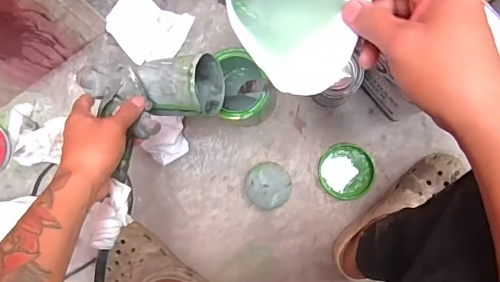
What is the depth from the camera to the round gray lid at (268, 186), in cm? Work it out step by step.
Edges: (268, 161), (268, 210)
True size across the line of sight ≈ 8.4 cm
Apparent size = 210 - 161 = 49 px
Focal length ≈ 410 px
Distance = focal length · true size / apparent size = 410 · 8.4 / 49 = 70.3 cm
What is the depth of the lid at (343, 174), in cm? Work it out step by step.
Edges: (317, 171), (375, 171)
True size across the line of sight ≈ 9.9 cm
Apparent size = 375 - 317 = 58 px
Distance = focal length · true size / apparent size = 410 · 9.9 / 58 = 70.0 cm
